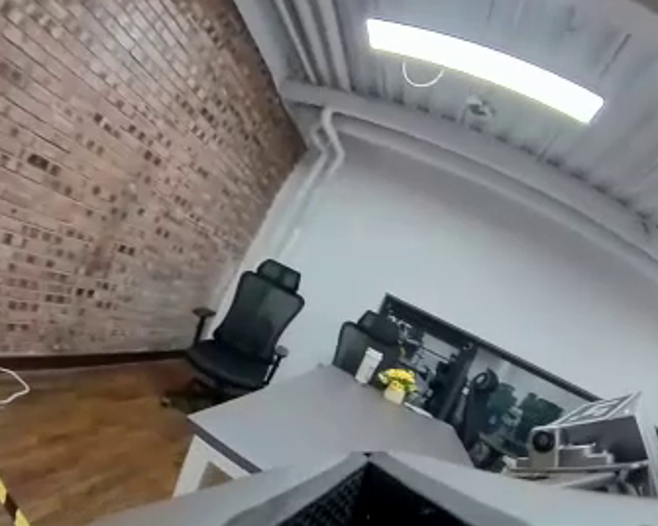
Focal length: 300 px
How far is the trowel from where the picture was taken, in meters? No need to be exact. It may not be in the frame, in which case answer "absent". absent
Depth estimate for the point at (x=283, y=420), please. (in meters) No need to be exact. about 0.7 m
Locate any table and estimate the distance from the camera (meters). It may not be in the frame, in which case answer "absent". (x=301, y=411), 0.8 m
Where in the image do you see the flowers, and how far from the camera (in meters)? It may not be in the frame, in which case answer "absent". (x=397, y=383), 1.4 m
